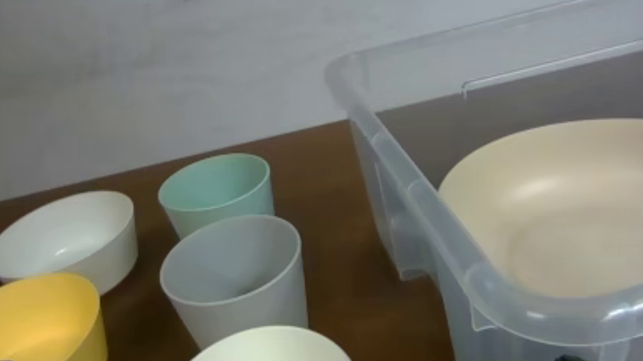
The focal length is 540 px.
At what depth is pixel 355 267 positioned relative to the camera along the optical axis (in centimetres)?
39.4

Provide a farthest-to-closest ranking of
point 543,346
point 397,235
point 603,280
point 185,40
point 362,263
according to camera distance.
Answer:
point 185,40, point 362,263, point 397,235, point 603,280, point 543,346

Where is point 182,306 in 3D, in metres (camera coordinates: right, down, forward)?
(-0.070, 0.063, 0.266)

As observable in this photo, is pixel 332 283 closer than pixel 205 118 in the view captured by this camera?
Yes

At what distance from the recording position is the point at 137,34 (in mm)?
559

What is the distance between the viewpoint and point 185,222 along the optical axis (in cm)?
34.4

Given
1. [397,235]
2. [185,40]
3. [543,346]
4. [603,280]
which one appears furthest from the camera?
[185,40]

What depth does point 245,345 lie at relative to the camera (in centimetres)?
23.1

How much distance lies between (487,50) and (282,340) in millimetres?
256

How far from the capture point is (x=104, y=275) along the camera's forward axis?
1.324 feet

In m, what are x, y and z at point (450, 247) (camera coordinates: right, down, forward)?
(0.041, 0.021, 0.174)

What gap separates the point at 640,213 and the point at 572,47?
0.416 feet

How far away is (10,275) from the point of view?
40.8cm

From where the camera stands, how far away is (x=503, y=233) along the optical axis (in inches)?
13.69

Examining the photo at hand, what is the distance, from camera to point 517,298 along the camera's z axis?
0.15 metres

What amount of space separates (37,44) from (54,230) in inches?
8.42

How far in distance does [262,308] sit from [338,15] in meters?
0.40

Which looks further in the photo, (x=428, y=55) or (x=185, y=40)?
(x=185, y=40)

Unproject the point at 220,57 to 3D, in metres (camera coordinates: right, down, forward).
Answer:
(-0.109, -0.133, 0.584)

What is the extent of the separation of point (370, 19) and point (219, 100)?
7.38 inches

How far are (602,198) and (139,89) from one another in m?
0.46

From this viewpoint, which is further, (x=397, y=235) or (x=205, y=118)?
(x=205, y=118)

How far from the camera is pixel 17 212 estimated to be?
0.58 meters
